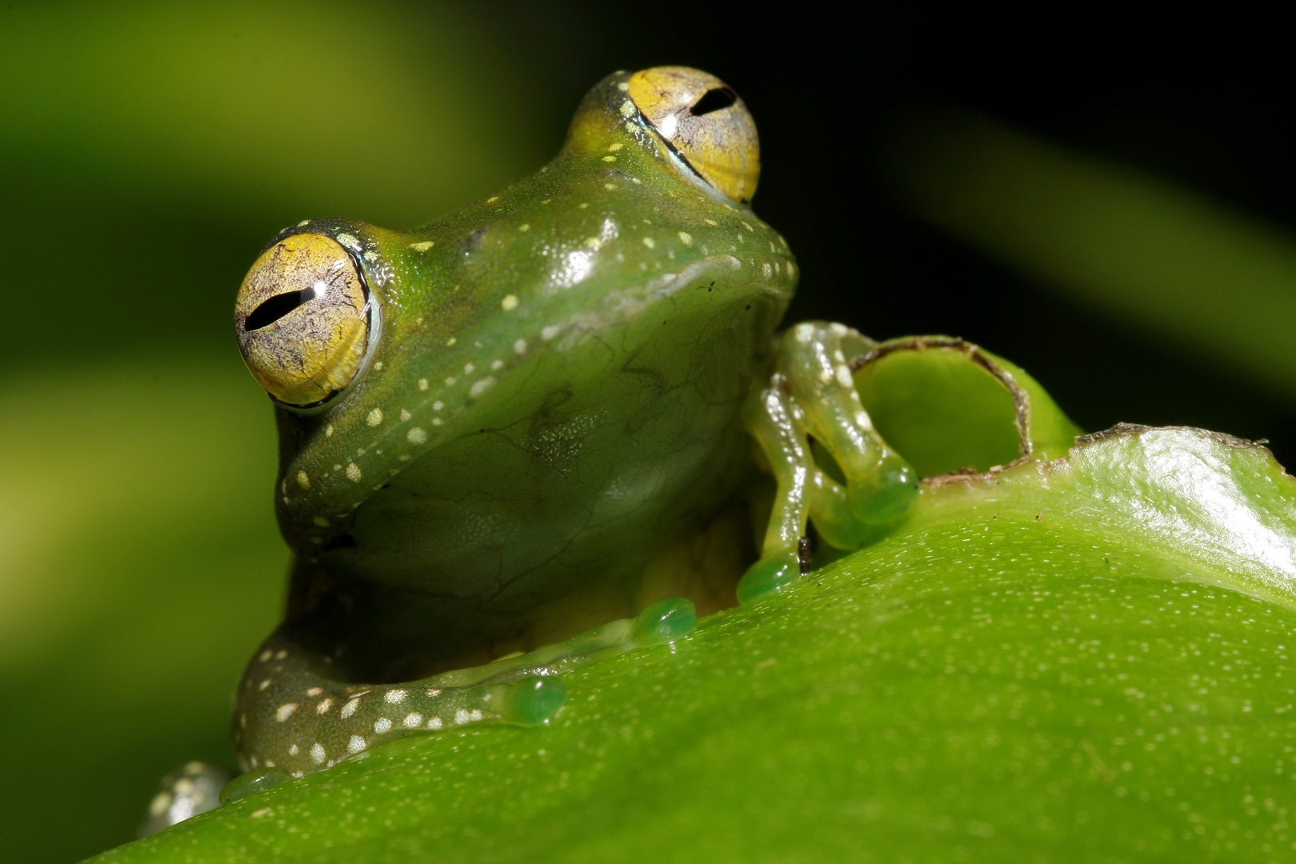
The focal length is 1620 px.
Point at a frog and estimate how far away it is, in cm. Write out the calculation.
Position in the image: (543, 429)
Endpoints: (222, 797), (771, 227)
Size in the image = sqrt((771 - 222)**2 + (797 - 227)**2) = 791 px
Actual size ~ 1.6 cm
Distance from the camera = focal length * actual size / size in the image = 1620 * 1.6 / 791 = 3.3 cm
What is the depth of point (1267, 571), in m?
0.03
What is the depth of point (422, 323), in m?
0.03
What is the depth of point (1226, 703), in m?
0.02
